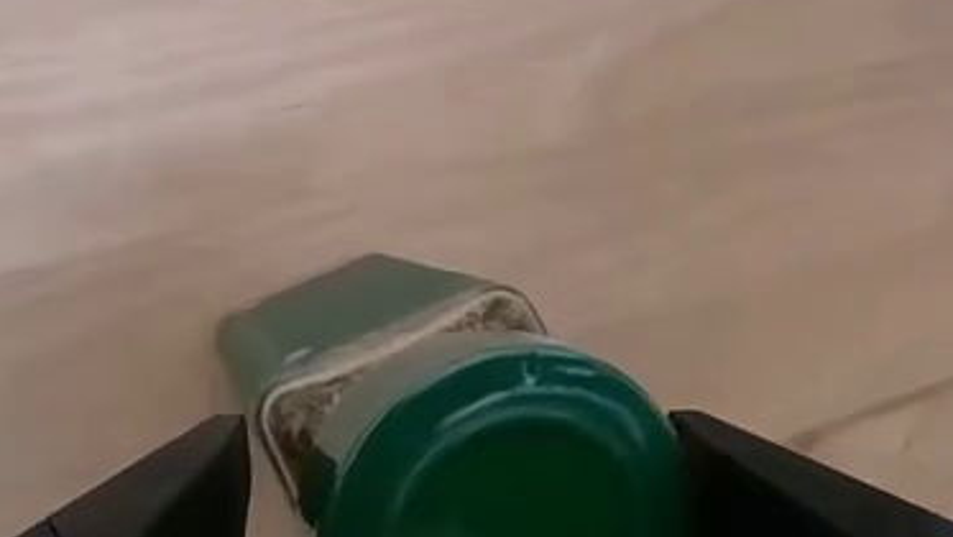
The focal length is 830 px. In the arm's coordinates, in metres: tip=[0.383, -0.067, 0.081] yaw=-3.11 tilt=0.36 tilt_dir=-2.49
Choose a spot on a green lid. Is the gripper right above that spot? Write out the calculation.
Green lid: pixel (496, 533)
Where the gripper would land: (445, 455)
Error right in the picture ≈ -0.004 m
Error up in the picture ≈ -0.001 m
Picture right, in the arm's axes = (cos(yaw), sin(yaw)) = (cos(-3.11), sin(-3.11)) = (-1.000, -0.032)
Picture up, in the arm's axes = (-sin(yaw), cos(yaw)) = (0.032, -1.000)
Move = error right * picture right + error up * picture up = -0.004 * (-1.000, -0.032) + (-0.001) * (0.032, -1.000) = (0.004, 0.001) m
New position = tip + move = (0.383, -0.067) + (0.004, 0.001) = (0.387, -0.066) m
Distance to move = sqrt(0.004^2 + 0.001^2) = 0.004 m
Lined up (within 0.02 m)? 0.004 < 0.02, so yes
